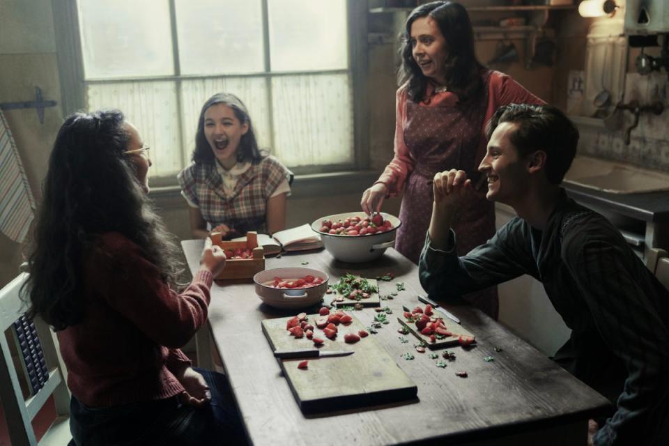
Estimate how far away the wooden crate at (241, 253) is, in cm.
213.1
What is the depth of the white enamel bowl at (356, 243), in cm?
219.9
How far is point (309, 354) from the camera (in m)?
1.525
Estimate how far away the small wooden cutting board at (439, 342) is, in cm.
164.2
